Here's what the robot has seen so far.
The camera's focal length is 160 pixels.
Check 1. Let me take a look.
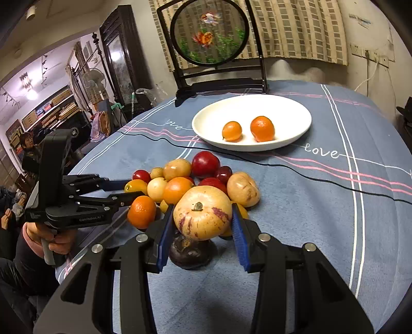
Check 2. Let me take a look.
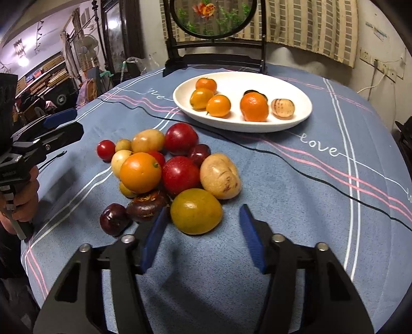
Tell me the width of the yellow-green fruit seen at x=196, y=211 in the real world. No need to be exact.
I'd say 39 mm.
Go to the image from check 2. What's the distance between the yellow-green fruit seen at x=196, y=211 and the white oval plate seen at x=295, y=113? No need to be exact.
roughly 235 mm
